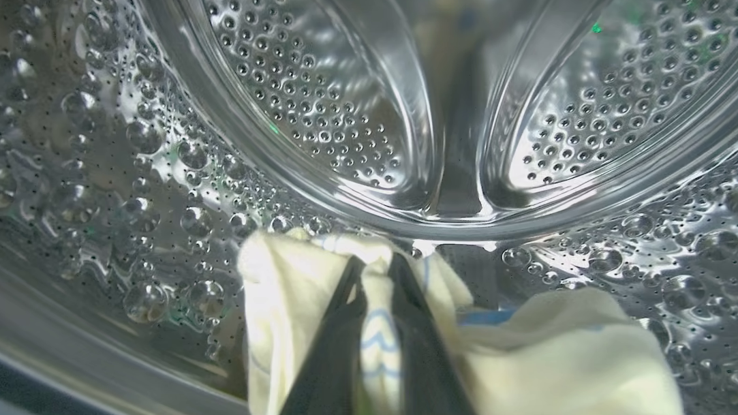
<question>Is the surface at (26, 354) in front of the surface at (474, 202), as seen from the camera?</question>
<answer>yes</answer>
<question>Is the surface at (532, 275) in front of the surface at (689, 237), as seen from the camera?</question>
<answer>no</answer>
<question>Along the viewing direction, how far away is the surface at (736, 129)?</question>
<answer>around 24.6 cm</answer>
